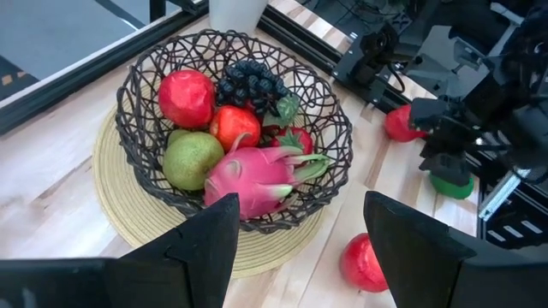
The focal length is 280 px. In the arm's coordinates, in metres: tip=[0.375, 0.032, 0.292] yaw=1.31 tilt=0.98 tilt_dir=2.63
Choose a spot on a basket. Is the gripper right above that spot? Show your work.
Basket: at (235, 128)
Where the gripper would land: (202, 295)
Gap right in the picture ≈ 0.006 m
Gap up in the picture ≈ 0.200 m
Picture right, in the arm's axes = (cos(yaw), sin(yaw)) = (cos(1.31), sin(1.31)) = (0.258, 0.966)
Picture up, in the arm's axes = (-sin(yaw), cos(yaw)) = (-0.966, 0.258)
Move = gap right * picture right + gap up * picture up = 0.006 * (0.258, 0.966) + 0.200 * (-0.966, 0.258) = (-0.192, 0.057) m
New position = tip + move = (0.375, 0.032) + (-0.192, 0.057) = (0.183, 0.089) m
Length of the move = sqrt((-0.192)^2 + 0.057^2) = 0.200 m
Lined up (within 0.02 m)? 0.200 >= 0.02, so no
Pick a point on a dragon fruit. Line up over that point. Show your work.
Dragon fruit: at (261, 180)
Where the gripper would land: (202, 295)
Gap right in the picture ≈ 0.036 m
Gap up in the picture ≈ 0.109 m
Picture right, in the arm's axes = (cos(yaw), sin(yaw)) = (cos(1.31), sin(1.31)) = (0.258, 0.966)
Picture up, in the arm's axes = (-sin(yaw), cos(yaw)) = (-0.966, 0.258)
Move = gap right * picture right + gap up * picture up = 0.036 * (0.258, 0.966) + 0.109 * (-0.966, 0.258) = (-0.096, 0.063) m
New position = tip + move = (0.375, 0.032) + (-0.096, 0.063) = (0.279, 0.095) m
Length of the move = sqrt((-0.096)^2 + 0.063^2) = 0.115 m
Lined up before moving (within 0.02 m)? 0.115 >= 0.02, so no
